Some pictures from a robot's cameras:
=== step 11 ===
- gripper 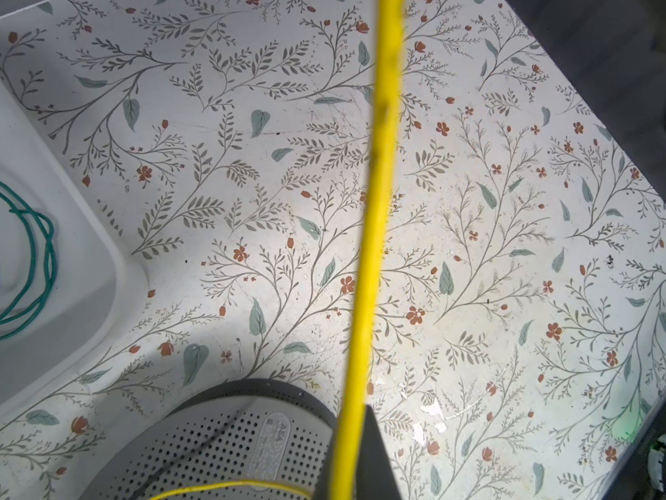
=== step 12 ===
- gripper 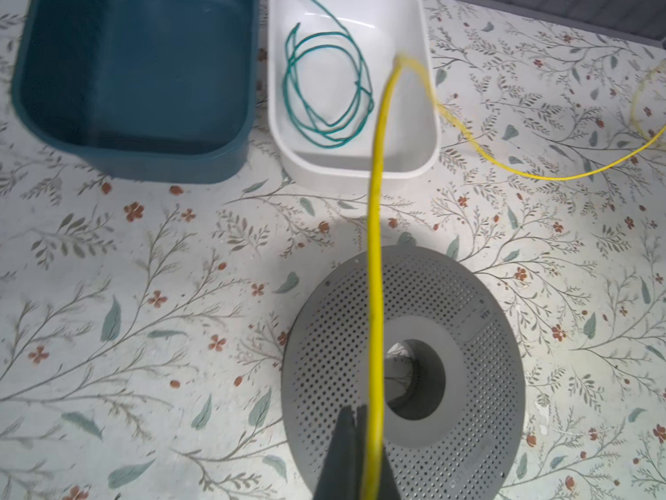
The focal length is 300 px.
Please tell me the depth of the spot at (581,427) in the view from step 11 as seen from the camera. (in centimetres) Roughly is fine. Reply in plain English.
The range from the camera to the spot at (581,427) in the view from step 11 is 29 centimeters.
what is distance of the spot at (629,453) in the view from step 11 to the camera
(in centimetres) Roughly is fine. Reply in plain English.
Along the camera's viewing axis, the spot at (629,453) in the view from step 11 is 29 centimeters out.
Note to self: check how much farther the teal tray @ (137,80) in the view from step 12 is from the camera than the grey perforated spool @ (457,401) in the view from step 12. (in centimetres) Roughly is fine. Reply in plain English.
The camera's distance to the teal tray @ (137,80) in the view from step 12 is greater than its distance to the grey perforated spool @ (457,401) in the view from step 12 by 9 centimeters.
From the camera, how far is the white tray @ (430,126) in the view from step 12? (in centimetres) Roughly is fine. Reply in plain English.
Along the camera's viewing axis, the white tray @ (430,126) in the view from step 12 is 29 centimeters out.
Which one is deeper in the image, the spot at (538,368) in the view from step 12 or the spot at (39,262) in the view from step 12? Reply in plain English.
Of the two, the spot at (39,262) in the view from step 12 and the spot at (538,368) in the view from step 12, the farther is the spot at (538,368) in the view from step 12.
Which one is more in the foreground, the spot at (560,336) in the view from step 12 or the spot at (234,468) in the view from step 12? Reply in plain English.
Comparing how far the spot at (560,336) in the view from step 12 and the spot at (234,468) in the view from step 12 are from the camera, the nearer is the spot at (234,468) in the view from step 12.
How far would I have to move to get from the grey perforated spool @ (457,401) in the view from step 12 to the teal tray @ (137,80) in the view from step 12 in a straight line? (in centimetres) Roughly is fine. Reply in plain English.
A straight line from the grey perforated spool @ (457,401) in the view from step 12 to the teal tray @ (137,80) in the view from step 12 would be 41 centimeters long.
